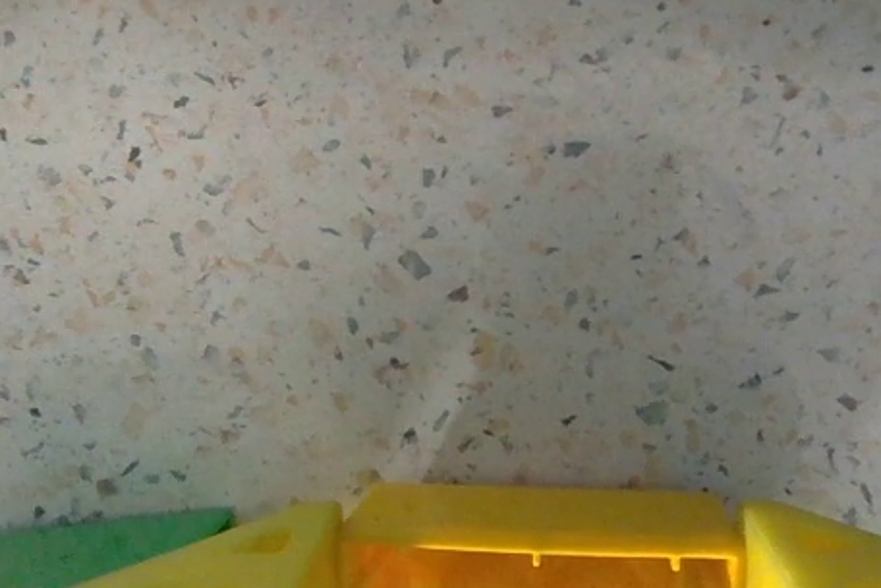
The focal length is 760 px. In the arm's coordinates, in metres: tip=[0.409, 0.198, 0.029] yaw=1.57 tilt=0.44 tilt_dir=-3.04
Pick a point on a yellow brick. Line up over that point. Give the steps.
Yellow brick: pixel (541, 527)
Going straight down, the gripper lands at: (539, 544)
Error right in the picture ≈ 0.000 m
Error up in the picture ≈ 0.004 m
Picture right, in the arm's axes = (cos(yaw), sin(yaw)) = (cos(1.57), sin(1.57)) = (0.001, 1.000)
Picture up, in the arm's axes = (-sin(yaw), cos(yaw)) = (-1.000, 0.001)
Move = error right · picture right + error up · picture up = 0.000 · (0.001, 1.000) + 0.004 · (-1.000, 0.001) = (-0.004, 0.000) m
Goal = tip + move = (0.409, 0.198) + (-0.004, 0.000) = (0.405, 0.198) m
Length of the move = √((-0.004)² + 0.000²) = 0.004 m
Lined up to begin with (within 0.02 m)? 0.004 < 0.02, so yes
